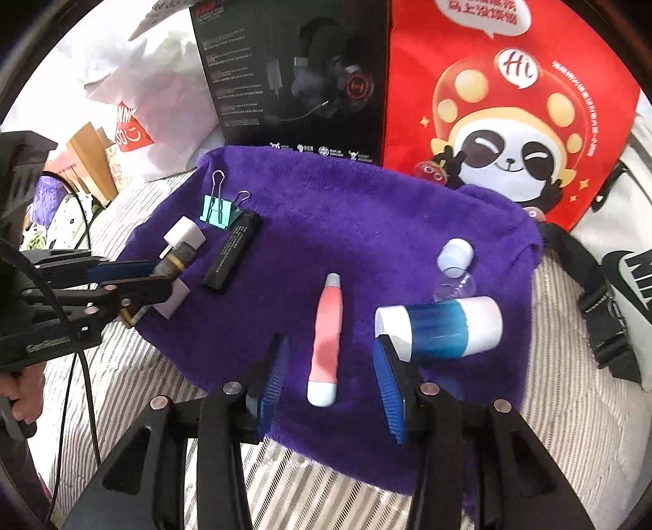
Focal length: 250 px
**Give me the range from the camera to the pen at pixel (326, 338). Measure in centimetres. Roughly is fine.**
15 centimetres.

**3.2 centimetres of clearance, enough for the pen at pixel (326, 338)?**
Yes.

